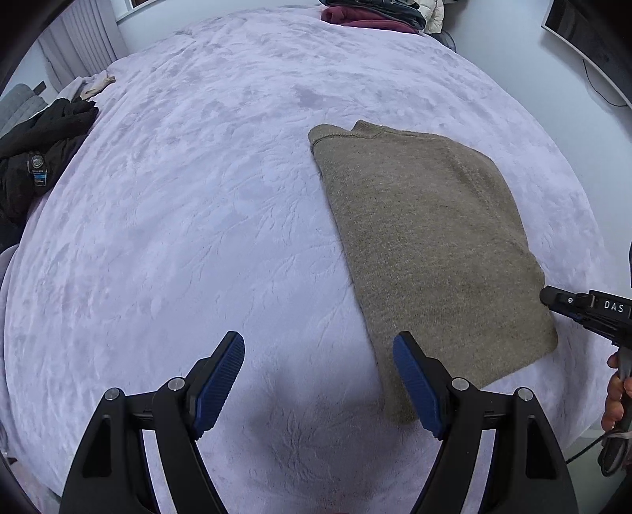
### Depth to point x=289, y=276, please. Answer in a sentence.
Seen from the camera, point x=289, y=276 lies at a depth of 212 millimetres.

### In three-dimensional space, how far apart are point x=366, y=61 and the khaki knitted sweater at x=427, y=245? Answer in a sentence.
Taking depth into account, point x=366, y=61 and the khaki knitted sweater at x=427, y=245 are 418 millimetres apart.

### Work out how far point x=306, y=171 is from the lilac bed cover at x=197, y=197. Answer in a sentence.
Point x=306, y=171 and the lilac bed cover at x=197, y=197 sit about 128 millimetres from each other.

